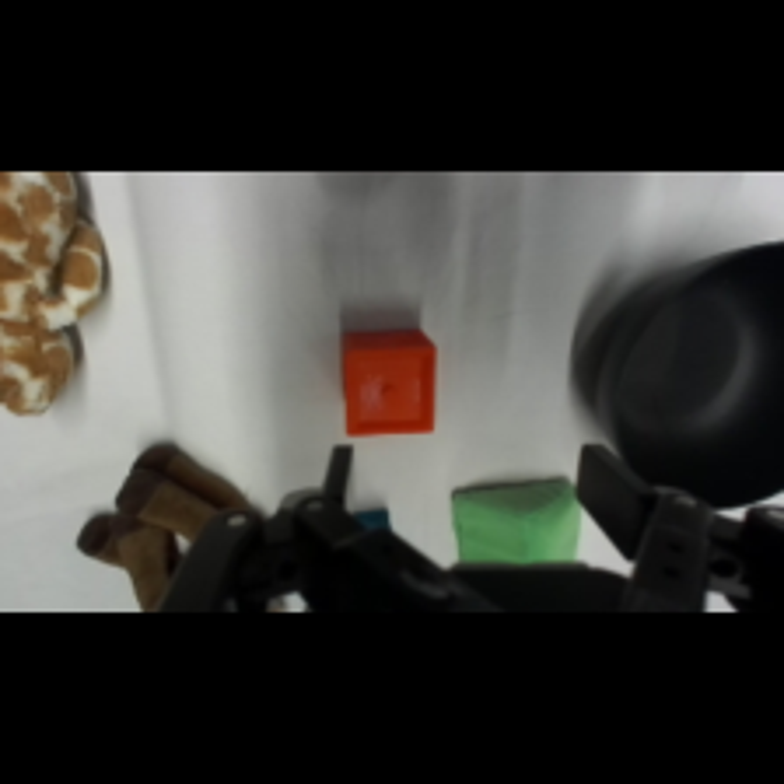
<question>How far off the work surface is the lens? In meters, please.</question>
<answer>The camera is at 0.291 m.</answer>
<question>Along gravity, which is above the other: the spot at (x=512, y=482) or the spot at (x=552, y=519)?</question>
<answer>The spot at (x=552, y=519) is higher.</answer>
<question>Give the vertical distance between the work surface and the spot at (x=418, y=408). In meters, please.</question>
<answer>It's 0.049 m up.</answer>
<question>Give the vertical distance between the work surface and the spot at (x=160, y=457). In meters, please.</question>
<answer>It's 0.020 m up.</answer>
